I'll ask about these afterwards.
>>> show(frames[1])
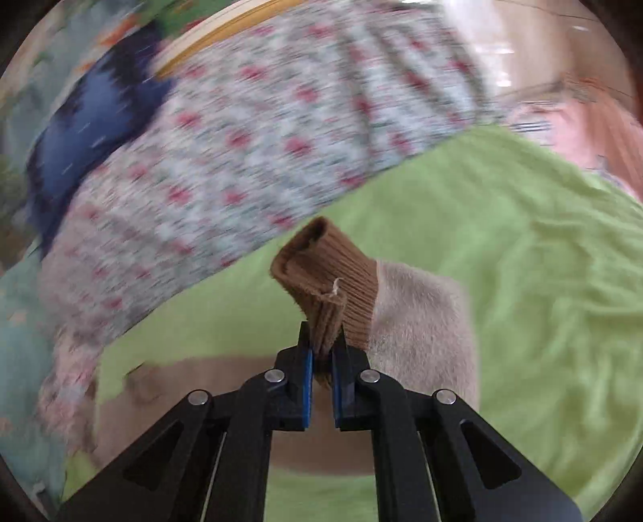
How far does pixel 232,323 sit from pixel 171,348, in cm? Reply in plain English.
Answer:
As the crow flies, pixel 171,348 to pixel 232,323 is 16.7 centimeters.
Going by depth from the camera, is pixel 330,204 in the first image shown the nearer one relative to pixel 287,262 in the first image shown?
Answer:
no
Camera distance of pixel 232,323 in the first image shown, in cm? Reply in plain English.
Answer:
The distance from the camera to pixel 232,323 in the first image shown comes out to 36.1 centimeters.
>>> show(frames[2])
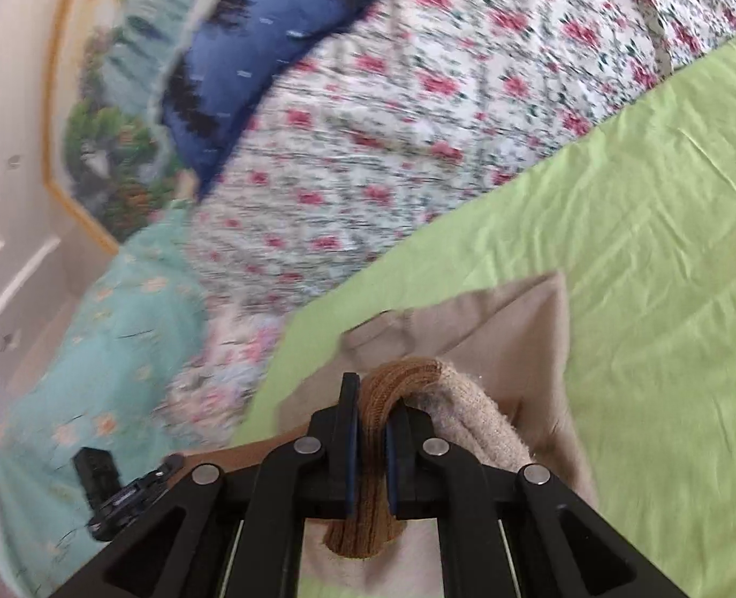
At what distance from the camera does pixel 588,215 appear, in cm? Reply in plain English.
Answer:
The estimated depth of pixel 588,215 from the camera is 28.1 centimeters.
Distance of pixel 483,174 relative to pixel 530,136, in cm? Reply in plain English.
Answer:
From pixel 530,136 to pixel 483,174 it is 9.6 centimeters.
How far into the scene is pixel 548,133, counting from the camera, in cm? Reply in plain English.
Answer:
Pixel 548,133 has a depth from the camera of 36.6 centimeters.
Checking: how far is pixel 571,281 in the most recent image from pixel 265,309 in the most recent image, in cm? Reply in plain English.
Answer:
A string stretched from pixel 571,281 in the most recent image to pixel 265,309 in the most recent image would measure 72.8 centimeters.
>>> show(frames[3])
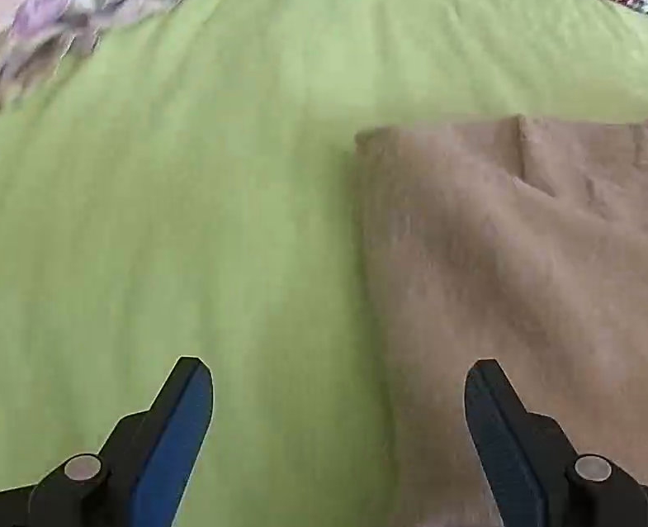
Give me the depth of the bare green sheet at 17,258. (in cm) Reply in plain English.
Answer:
The bare green sheet at 17,258 lies at roughly 20.3 centimeters from the camera.
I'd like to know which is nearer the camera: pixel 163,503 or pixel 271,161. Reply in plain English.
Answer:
Comparing pixel 163,503 with pixel 271,161, the nearer to the camera is pixel 163,503.
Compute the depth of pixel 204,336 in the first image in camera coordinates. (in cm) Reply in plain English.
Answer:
Looking through the camera, pixel 204,336 in the first image is about 37.7 centimeters away.
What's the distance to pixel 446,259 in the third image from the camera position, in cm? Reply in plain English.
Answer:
From where the picture was taken, pixel 446,259 in the third image is about 18.9 centimeters away.
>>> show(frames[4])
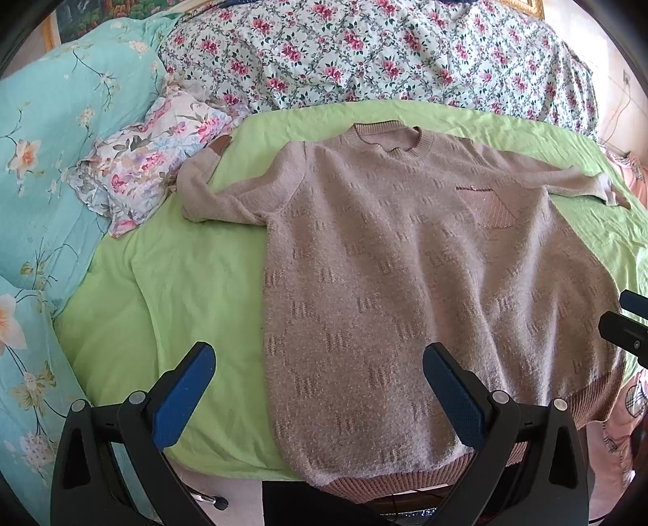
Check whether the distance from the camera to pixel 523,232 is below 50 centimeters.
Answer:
yes
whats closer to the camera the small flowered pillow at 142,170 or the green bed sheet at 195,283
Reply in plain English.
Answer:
Of the green bed sheet at 195,283 and the small flowered pillow at 142,170, the one nearer the lens is the green bed sheet.
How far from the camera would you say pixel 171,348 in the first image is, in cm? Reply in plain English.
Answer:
The photo places pixel 171,348 in the first image at a depth of 39.5 centimeters.
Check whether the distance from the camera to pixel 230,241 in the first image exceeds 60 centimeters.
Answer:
no
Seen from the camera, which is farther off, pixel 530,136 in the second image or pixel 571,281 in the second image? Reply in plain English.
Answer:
Of pixel 530,136 in the second image and pixel 571,281 in the second image, the more remote from the camera is pixel 530,136 in the second image.
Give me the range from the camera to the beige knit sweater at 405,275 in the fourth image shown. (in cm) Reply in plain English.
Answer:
The camera depth at the beige knit sweater at 405,275 in the fourth image shown is 26.1 centimeters.
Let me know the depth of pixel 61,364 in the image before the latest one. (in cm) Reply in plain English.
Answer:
Measured from the camera, pixel 61,364 in the image before the latest one is 17.8 centimeters away.
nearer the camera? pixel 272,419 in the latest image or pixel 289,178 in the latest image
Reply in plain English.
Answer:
Of pixel 272,419 in the latest image and pixel 289,178 in the latest image, the one in front from the camera's view is pixel 272,419 in the latest image.
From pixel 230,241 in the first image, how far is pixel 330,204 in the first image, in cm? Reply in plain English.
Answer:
The real-world distance between pixel 230,241 in the first image and pixel 330,204 in the first image is approximately 19.7 centimeters.
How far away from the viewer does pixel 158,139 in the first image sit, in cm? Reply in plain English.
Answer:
The camera sees pixel 158,139 in the first image at a depth of 34.3 centimeters.
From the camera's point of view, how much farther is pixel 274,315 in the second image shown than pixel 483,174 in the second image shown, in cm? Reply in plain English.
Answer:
Relative to pixel 483,174 in the second image shown, pixel 274,315 in the second image shown is further back by 37.8 centimeters.
